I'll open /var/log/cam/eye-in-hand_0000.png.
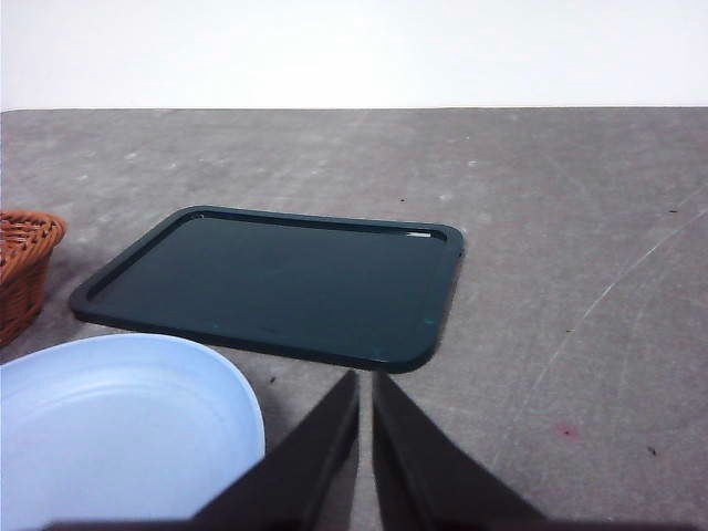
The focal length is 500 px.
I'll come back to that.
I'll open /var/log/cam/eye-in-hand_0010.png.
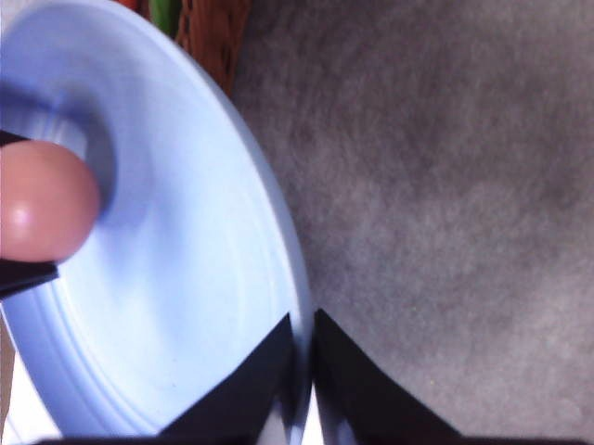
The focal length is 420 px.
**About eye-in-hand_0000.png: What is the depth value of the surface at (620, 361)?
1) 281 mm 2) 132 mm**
1) 281 mm

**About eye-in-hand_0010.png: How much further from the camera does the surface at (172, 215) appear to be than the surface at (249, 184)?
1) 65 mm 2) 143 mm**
1) 65 mm

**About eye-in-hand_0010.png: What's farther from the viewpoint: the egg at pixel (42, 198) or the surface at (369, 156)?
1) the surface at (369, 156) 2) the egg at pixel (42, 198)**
1) the surface at (369, 156)

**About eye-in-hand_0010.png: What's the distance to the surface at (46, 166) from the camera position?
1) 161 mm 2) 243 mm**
1) 161 mm

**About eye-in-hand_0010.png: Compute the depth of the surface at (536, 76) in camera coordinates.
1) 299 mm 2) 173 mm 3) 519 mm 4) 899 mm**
2) 173 mm

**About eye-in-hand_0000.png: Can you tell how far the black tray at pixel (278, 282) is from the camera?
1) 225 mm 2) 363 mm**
2) 363 mm

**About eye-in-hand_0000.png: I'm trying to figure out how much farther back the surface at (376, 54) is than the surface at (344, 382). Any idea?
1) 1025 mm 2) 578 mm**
2) 578 mm

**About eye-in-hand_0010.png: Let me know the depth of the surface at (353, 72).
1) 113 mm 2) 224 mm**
2) 224 mm

